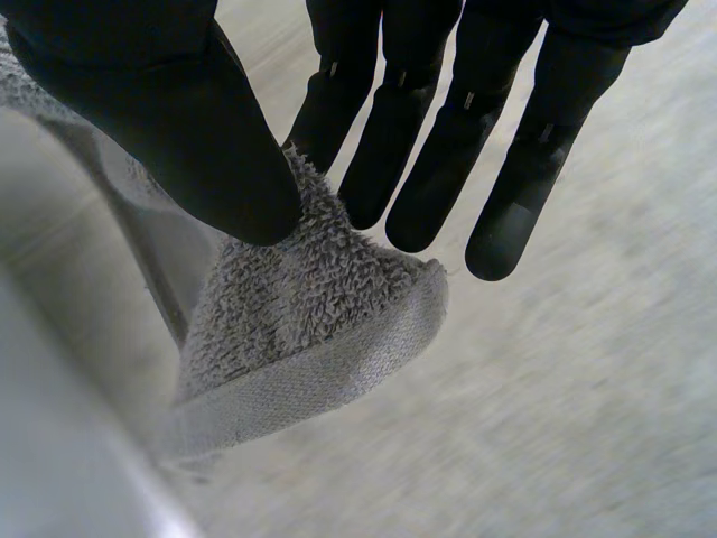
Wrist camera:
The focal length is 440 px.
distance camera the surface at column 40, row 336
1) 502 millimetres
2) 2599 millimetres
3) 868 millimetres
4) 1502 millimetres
1
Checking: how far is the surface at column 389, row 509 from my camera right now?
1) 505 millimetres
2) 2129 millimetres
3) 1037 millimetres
1
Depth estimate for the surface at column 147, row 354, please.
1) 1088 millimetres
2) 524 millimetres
2
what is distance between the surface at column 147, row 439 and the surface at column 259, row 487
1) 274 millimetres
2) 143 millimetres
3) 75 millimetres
2
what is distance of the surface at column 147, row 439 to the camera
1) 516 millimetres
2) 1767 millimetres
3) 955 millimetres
1
